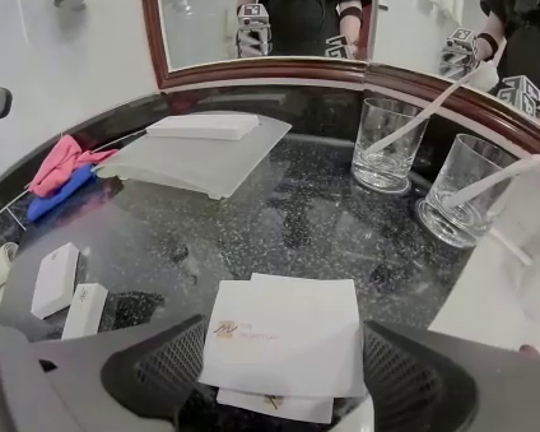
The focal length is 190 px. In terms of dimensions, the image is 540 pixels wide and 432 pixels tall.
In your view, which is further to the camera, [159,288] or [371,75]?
[371,75]

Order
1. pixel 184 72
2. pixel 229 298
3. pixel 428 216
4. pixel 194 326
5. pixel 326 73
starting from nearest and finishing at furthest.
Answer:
1. pixel 194 326
2. pixel 229 298
3. pixel 428 216
4. pixel 326 73
5. pixel 184 72

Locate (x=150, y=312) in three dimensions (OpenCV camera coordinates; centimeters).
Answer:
(-9.3, 7.3, 12.6)

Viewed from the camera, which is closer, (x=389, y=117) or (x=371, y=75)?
(x=389, y=117)

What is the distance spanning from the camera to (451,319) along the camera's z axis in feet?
0.323

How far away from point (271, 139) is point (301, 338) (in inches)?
9.20

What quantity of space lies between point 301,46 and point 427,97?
0.193 meters

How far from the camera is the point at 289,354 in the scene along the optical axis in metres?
0.079

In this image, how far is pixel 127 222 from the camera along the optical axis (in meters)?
0.203

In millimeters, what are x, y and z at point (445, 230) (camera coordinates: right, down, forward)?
(175, 13, 148)

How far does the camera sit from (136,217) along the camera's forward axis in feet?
0.683

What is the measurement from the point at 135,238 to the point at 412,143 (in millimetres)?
321

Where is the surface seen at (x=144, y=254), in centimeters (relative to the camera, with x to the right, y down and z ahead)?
(-12.2, 3.6, 16.8)

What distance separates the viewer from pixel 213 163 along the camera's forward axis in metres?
0.204

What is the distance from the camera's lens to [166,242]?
0.581 ft

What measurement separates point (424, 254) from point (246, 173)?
0.624 feet

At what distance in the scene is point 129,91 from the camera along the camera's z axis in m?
0.310

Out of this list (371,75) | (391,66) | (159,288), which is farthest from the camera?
(371,75)

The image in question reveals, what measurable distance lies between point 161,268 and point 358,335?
0.160m

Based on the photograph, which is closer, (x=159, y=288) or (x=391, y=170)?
(x=159, y=288)

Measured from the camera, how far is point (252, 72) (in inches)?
10.78

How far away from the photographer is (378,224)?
17.4cm

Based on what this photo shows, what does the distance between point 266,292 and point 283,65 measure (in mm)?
318
